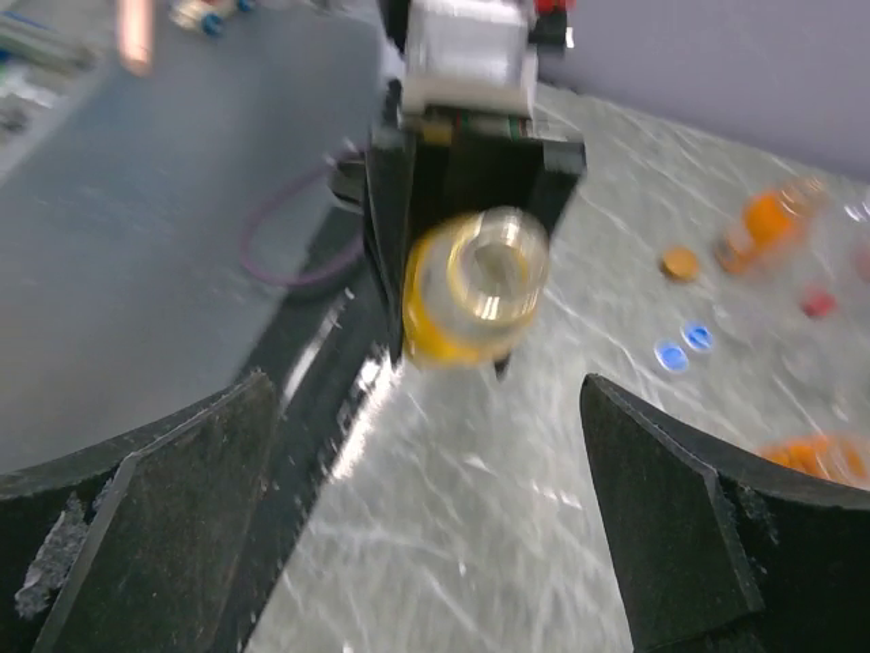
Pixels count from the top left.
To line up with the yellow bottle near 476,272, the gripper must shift right.
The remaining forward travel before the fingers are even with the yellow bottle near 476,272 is 1.2 in.
